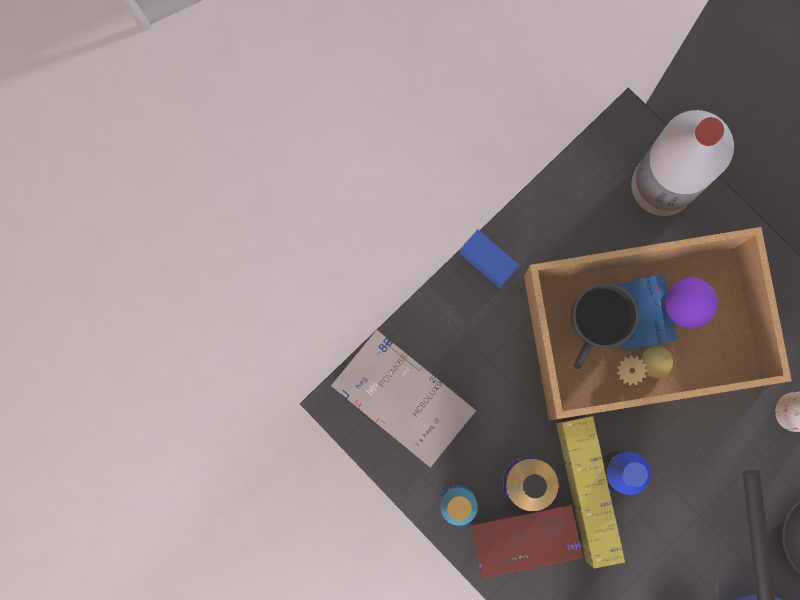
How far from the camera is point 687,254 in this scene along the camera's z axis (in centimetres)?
171.1

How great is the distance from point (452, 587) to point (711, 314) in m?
0.925

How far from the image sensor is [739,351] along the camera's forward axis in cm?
171.3

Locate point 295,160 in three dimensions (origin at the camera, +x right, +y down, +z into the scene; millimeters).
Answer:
(-202, -270, 2433)

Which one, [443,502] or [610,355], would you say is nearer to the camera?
[443,502]

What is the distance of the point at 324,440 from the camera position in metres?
2.372

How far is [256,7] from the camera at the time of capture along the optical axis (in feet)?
8.101

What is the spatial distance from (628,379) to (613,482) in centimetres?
15.5

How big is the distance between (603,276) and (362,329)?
2.475 ft

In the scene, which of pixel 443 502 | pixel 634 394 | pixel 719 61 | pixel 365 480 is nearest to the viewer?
pixel 443 502

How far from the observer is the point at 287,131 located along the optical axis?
2440mm

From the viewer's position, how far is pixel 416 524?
5.594 ft

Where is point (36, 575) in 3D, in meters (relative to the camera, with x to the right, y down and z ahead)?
(-0.682, 0.517, 2.362)

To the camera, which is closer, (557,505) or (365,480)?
(557,505)

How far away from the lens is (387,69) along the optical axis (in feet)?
8.027

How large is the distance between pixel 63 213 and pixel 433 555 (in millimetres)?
966

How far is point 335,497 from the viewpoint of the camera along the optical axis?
235.9cm
